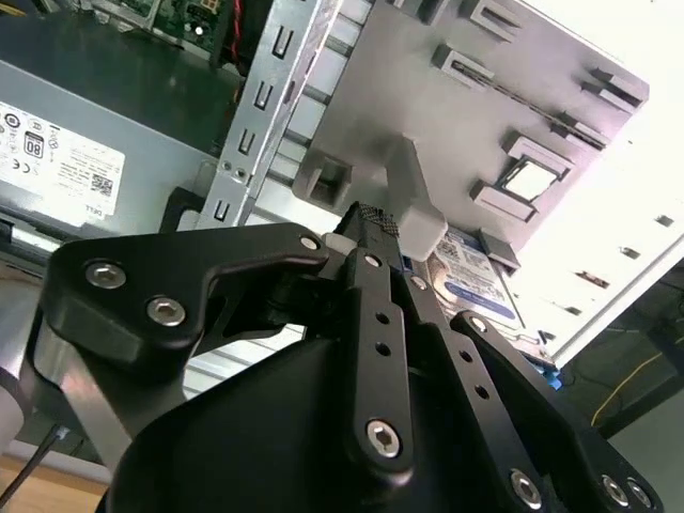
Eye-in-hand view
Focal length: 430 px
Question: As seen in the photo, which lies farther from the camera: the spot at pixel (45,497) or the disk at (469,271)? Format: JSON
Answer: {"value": "spot at pixel (45,497)"}

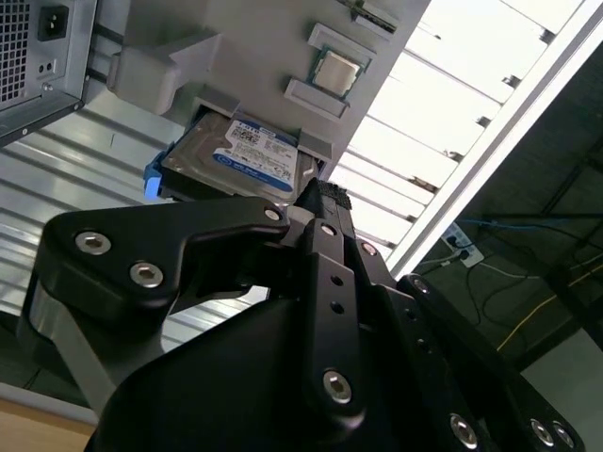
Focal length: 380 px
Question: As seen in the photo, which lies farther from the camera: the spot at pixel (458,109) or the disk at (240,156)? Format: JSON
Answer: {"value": "spot at pixel (458,109)"}

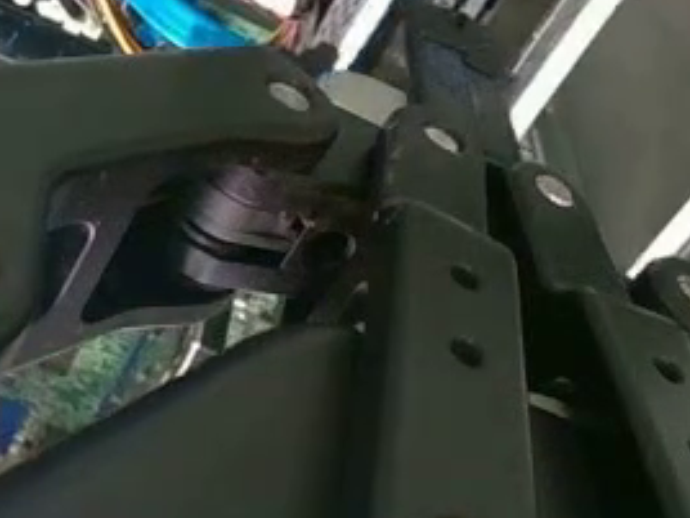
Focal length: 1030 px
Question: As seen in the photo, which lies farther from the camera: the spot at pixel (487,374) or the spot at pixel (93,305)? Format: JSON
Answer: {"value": "spot at pixel (93,305)"}

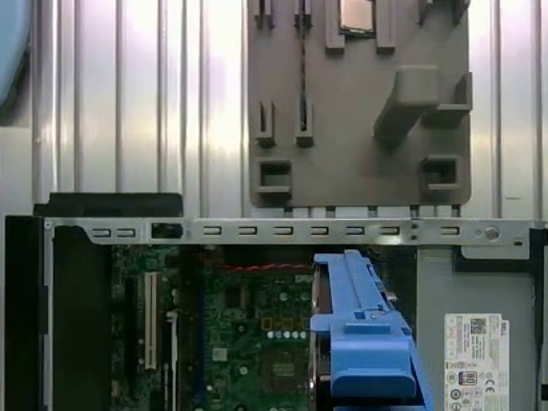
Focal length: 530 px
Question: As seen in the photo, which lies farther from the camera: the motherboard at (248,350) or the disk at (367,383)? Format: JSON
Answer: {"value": "motherboard"}

